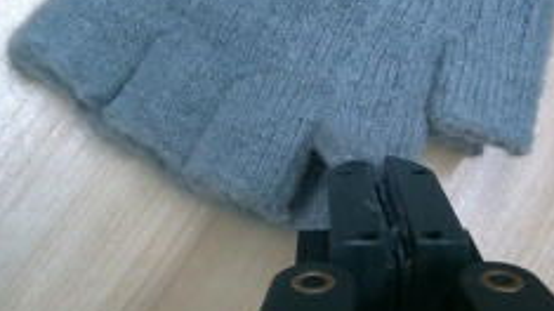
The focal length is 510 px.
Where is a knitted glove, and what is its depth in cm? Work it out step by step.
Location: (255, 48)
Edge pixels: (38, 75), (541, 75)
Size in pixels = 541 − 38 = 503 px
Actual size ≈ 13.4 cm
Distance = focal length × actual size ÷ size in pixels = 510 × 13.4 ÷ 503 = 13.6 cm
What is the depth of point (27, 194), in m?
0.121
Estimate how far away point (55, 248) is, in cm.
12.2
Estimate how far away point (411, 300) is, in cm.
8.4
